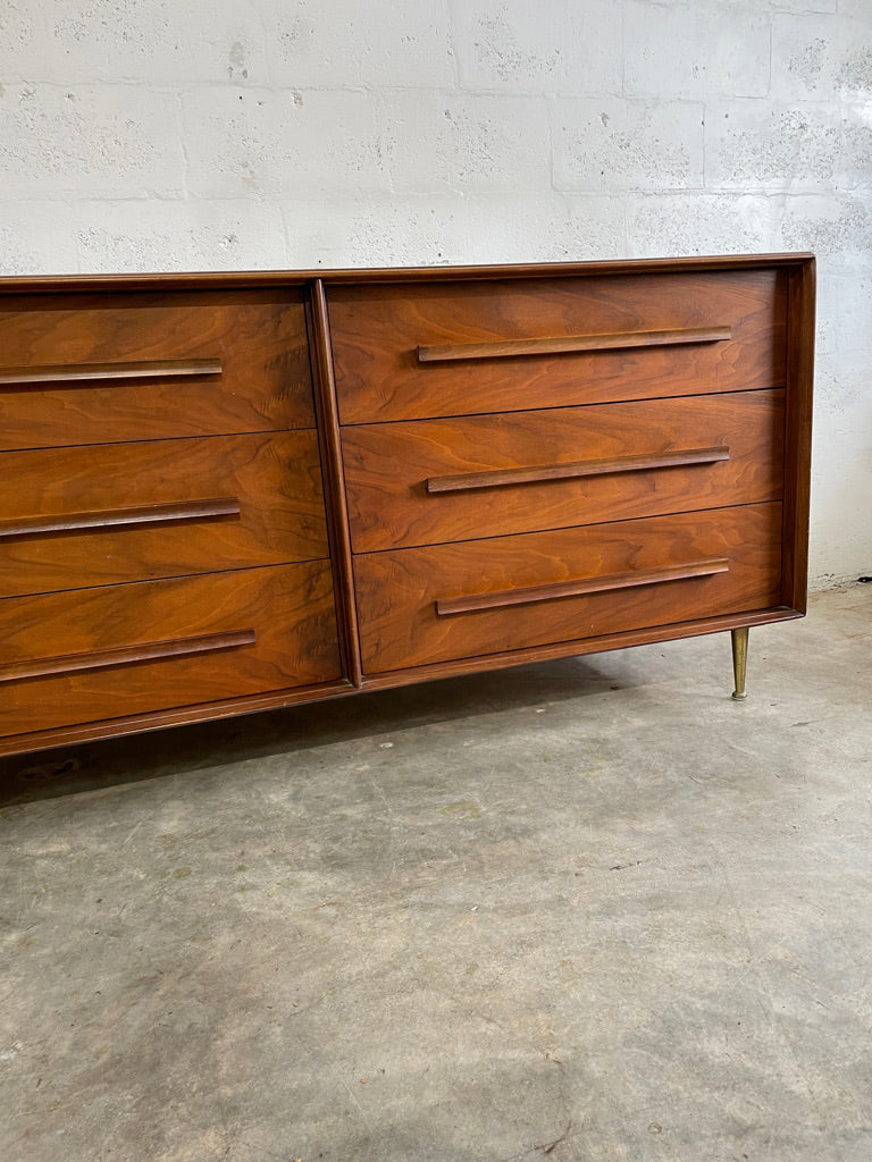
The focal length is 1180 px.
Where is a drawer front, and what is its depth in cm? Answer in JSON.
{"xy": [552, 343], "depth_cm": 182.4}
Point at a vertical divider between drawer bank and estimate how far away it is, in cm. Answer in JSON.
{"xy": [334, 481], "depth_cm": 177.2}
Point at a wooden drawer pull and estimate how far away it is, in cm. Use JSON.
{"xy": [573, 343], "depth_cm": 183.2}
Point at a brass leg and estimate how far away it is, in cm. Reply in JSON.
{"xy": [739, 661], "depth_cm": 206.3}
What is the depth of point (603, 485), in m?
1.90
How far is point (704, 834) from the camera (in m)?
1.63
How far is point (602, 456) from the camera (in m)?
1.90
